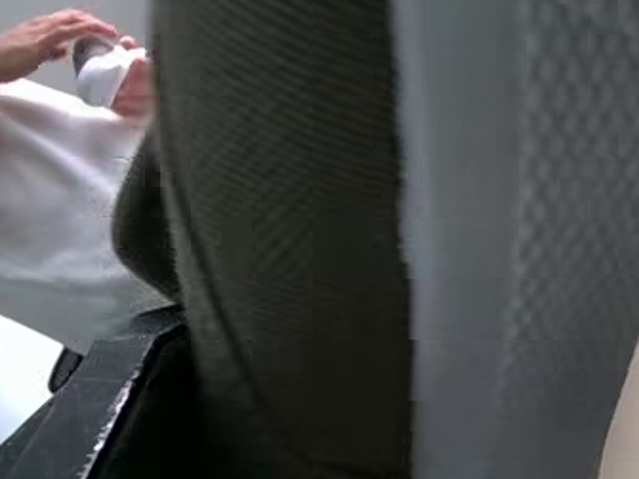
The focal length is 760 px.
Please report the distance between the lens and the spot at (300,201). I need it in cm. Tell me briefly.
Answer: Close to 7.1 centimetres.
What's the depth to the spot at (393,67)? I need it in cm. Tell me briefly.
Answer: Maybe 6.2 centimetres.
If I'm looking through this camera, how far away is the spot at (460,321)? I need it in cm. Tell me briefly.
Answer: 6.6 centimetres.
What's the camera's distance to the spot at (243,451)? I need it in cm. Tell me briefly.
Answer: Its depth is about 7.9 centimetres.
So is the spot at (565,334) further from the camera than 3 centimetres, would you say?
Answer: yes
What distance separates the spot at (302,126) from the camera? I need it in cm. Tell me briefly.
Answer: I'd say 6.8 centimetres.
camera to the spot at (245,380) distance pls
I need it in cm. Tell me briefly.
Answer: Its depth is about 7.5 centimetres.
